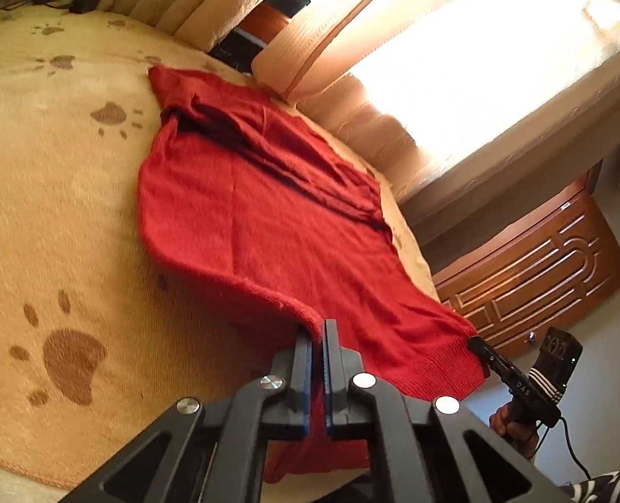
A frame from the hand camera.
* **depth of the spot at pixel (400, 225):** 26.6 inches
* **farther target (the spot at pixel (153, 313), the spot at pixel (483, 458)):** the spot at pixel (153, 313)
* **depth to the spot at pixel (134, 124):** 8.4 inches
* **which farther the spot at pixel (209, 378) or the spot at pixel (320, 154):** the spot at pixel (320, 154)
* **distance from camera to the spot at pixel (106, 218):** 6.1 inches
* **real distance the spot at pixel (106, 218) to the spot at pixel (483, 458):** 9.4 inches
